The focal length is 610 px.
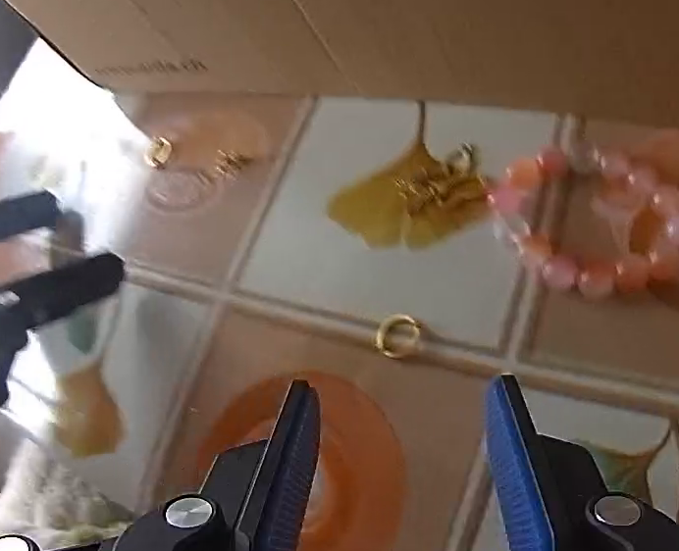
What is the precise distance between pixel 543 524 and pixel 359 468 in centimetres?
9.7

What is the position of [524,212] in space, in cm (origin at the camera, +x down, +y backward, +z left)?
(-1.9, -17.6, -5.5)

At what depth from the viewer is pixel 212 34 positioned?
21.0cm

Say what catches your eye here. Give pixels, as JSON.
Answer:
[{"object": "bracelet", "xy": [602, 225]}, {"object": "gold ring", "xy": [398, 335]}]

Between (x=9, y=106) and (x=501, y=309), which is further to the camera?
(x=9, y=106)

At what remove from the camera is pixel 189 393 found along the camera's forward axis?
7.88 inches

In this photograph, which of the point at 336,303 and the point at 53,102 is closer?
the point at 336,303

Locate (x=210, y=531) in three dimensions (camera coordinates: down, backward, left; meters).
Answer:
(0.034, -0.075, 0.018)

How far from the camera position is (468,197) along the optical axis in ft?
0.608

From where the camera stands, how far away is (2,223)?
22.5 centimetres

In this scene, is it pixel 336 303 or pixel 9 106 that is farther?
pixel 9 106

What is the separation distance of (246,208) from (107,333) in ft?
0.246

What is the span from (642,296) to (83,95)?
0.961ft

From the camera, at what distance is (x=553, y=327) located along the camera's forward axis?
159 millimetres

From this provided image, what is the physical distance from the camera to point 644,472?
0.134m

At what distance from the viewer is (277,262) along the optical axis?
0.207 meters

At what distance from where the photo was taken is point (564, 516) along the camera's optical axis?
0.249 ft

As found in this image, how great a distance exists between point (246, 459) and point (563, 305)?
0.105 m
